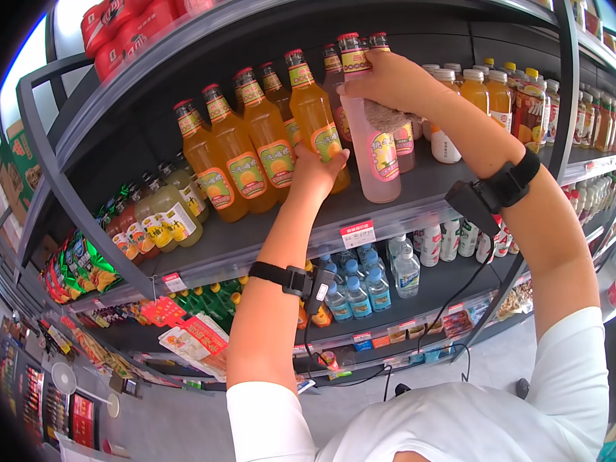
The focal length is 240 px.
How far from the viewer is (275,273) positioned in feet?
0.957

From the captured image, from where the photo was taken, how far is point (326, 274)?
1.090ft

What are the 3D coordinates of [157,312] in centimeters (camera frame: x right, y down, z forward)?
(-34.6, 17.6, 43.3)

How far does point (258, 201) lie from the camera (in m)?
0.465

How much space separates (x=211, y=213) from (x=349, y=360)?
789 mm

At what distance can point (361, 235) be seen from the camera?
1.177ft

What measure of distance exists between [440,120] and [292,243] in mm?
229

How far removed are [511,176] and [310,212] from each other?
0.827ft

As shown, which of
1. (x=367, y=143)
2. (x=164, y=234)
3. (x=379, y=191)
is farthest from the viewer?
(x=164, y=234)

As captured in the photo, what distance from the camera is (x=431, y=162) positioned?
42.4cm

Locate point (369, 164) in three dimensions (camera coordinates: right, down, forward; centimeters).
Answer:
(8.7, -9.6, 32.3)

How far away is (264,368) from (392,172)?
32.0 cm

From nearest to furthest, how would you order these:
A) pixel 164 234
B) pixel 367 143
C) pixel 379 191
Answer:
1. pixel 367 143
2. pixel 379 191
3. pixel 164 234

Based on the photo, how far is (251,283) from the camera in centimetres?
28.8

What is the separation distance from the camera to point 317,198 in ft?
1.090

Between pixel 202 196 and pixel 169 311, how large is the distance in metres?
0.277

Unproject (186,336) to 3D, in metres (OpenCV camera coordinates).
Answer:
(-0.311, 0.255, 0.491)

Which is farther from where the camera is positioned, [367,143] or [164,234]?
[164,234]

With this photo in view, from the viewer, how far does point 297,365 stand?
2.717 feet

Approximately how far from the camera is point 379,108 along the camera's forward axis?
0.227m

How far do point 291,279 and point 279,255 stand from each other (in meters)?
0.035

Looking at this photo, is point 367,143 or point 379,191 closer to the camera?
point 367,143
